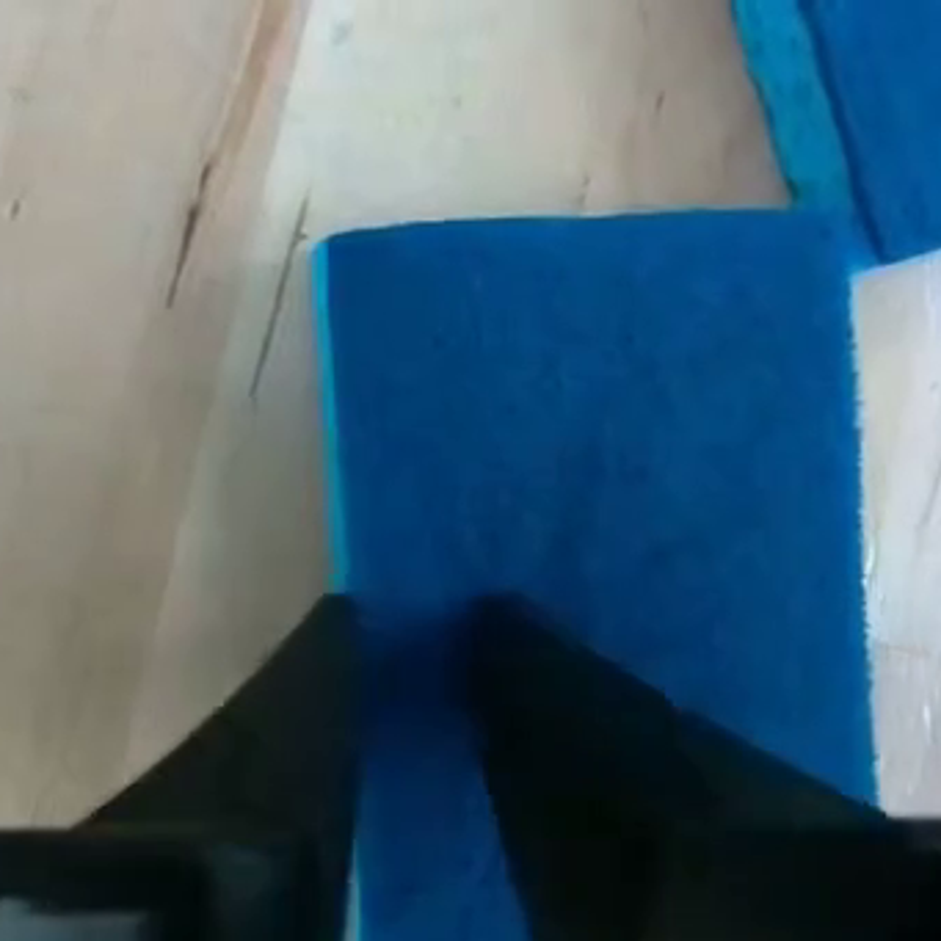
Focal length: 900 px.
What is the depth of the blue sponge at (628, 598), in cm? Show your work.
Physical span ~ 5.5 cm
Opposite edges: (366, 613), (859, 586)
Span in the image = sqrt((859 - 366)**2 + (613 - 586)**2) = 494 px
Depth = focal length * physical span / span in the image = 900 * 5.5 / 494 = 10.0 cm
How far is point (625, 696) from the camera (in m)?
0.078
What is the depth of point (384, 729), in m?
0.096
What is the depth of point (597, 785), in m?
0.070
